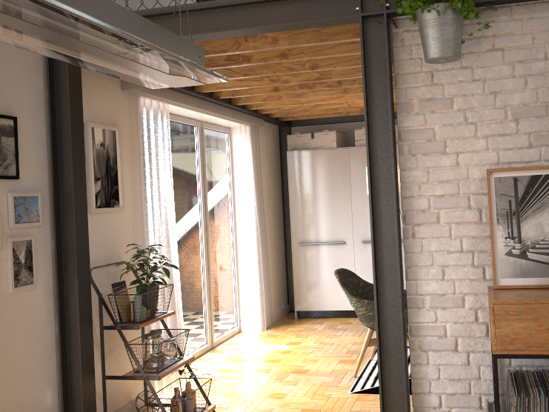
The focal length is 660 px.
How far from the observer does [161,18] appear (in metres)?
3.66

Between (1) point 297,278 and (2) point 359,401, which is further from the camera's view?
(1) point 297,278

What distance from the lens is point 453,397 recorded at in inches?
129

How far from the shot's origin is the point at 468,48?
10.5 ft

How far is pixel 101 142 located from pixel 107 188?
303 mm

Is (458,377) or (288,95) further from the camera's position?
(288,95)

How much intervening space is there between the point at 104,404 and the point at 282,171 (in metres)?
4.70

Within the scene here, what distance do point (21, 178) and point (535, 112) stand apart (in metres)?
2.71

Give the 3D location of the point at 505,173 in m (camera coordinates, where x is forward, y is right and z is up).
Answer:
(3.14, 1.13, 0.16)

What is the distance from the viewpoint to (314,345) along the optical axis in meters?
6.42

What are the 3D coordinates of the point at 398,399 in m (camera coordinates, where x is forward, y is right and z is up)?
(3.33, 0.63, -0.98)

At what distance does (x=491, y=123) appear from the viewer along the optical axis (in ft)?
10.5

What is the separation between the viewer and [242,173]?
6.89 meters

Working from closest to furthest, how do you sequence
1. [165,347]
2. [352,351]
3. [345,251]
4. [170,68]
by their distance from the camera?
1. [170,68]
2. [165,347]
3. [352,351]
4. [345,251]

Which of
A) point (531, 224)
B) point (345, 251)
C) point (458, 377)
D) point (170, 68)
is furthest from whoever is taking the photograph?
point (345, 251)

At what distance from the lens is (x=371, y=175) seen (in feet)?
10.9

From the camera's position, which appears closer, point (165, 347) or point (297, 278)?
point (165, 347)

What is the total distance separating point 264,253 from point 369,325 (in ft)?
7.57

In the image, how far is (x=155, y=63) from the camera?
69.7 inches

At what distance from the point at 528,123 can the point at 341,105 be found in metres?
3.84

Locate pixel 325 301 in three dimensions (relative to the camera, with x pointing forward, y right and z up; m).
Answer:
(7.74, 0.60, -1.13)

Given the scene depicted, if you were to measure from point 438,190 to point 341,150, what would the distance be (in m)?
4.39

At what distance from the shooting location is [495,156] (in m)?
3.19
